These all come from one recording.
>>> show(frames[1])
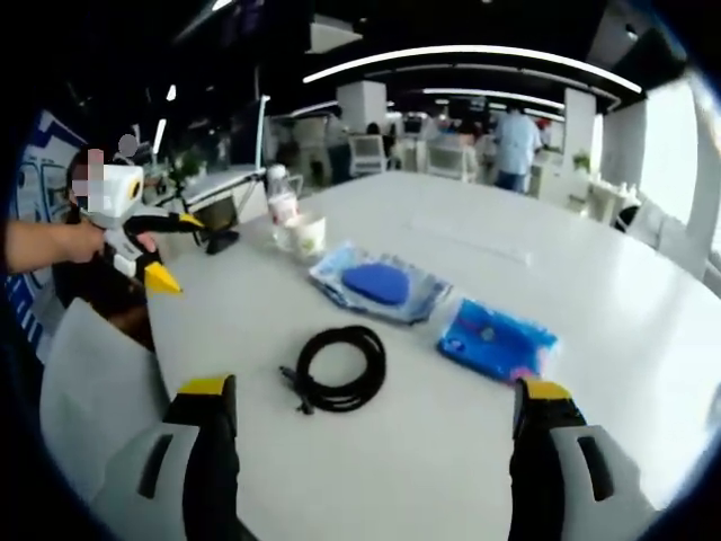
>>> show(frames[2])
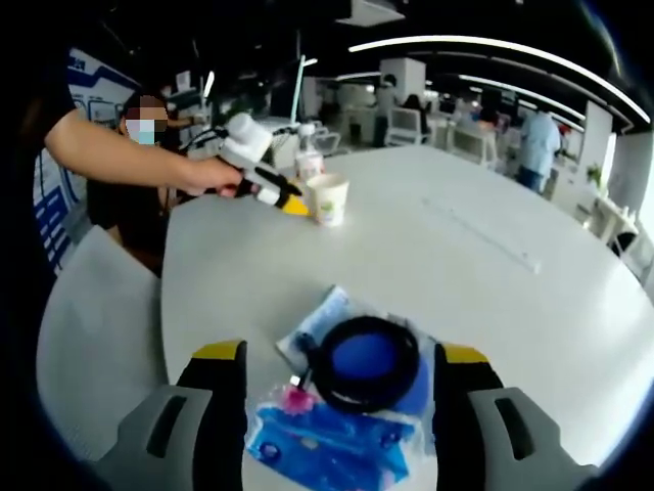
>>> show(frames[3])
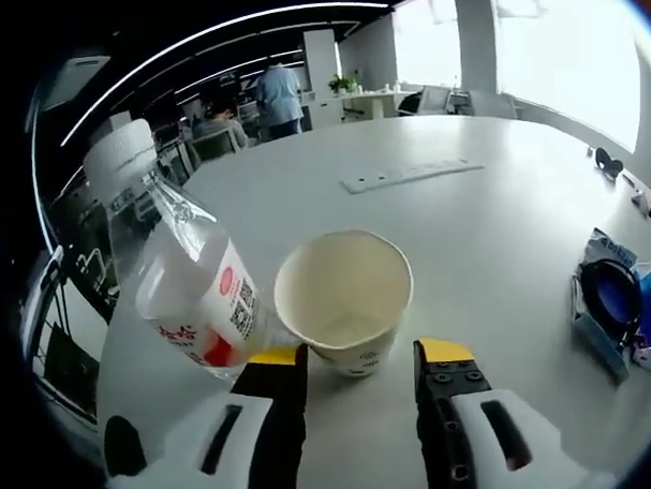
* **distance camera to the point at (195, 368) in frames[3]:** 16.3 cm
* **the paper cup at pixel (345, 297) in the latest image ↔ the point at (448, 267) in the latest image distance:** 12.0 cm
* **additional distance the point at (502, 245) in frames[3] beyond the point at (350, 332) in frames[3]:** 5.3 cm
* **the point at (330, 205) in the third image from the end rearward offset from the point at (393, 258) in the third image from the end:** 30.7 cm
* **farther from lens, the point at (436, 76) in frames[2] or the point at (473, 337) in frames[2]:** the point at (436, 76) in frames[2]
